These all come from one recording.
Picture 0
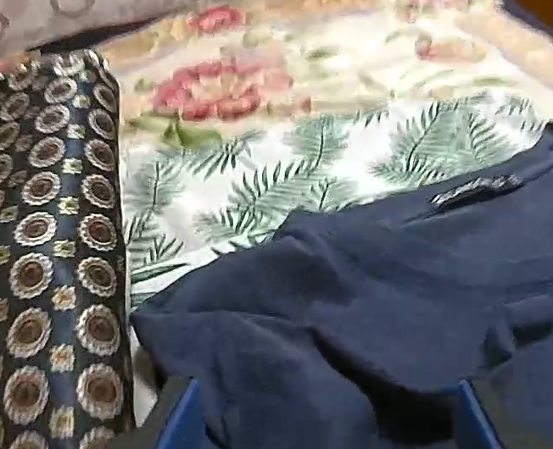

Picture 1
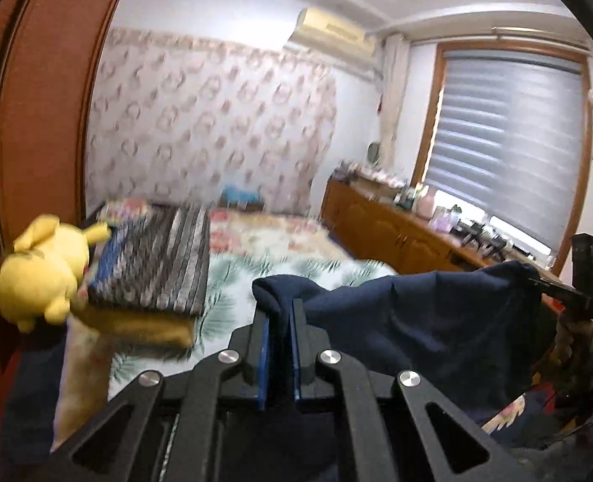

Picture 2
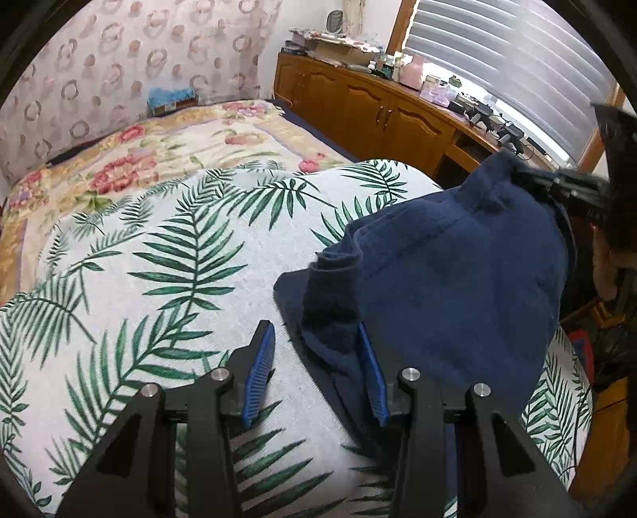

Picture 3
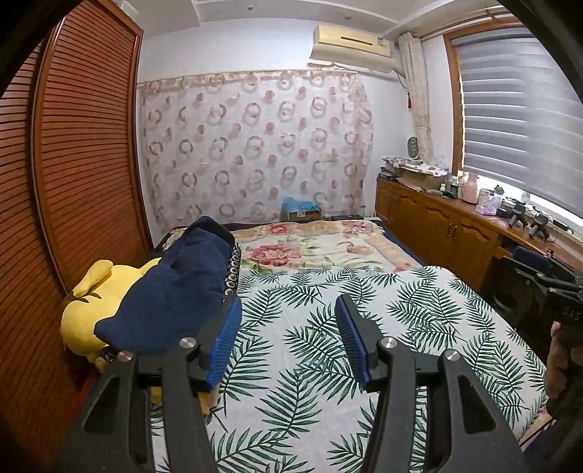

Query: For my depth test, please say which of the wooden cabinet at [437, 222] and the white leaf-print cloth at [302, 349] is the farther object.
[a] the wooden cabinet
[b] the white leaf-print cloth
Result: [a]
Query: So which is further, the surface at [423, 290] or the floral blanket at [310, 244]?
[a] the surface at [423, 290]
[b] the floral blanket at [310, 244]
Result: [b]
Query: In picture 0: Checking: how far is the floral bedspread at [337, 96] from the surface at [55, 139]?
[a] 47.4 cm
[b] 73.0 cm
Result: [b]
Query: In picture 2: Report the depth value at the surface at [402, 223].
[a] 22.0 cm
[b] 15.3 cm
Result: [b]
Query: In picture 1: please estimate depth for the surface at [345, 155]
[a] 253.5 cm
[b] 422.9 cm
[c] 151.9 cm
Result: [a]
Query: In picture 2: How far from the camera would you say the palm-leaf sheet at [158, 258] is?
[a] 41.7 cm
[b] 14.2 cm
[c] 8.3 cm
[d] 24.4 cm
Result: [b]
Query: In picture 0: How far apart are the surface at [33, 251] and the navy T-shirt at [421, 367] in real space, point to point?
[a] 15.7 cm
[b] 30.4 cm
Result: [a]
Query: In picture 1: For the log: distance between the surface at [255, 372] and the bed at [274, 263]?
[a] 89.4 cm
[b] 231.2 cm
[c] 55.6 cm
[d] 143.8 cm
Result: [c]
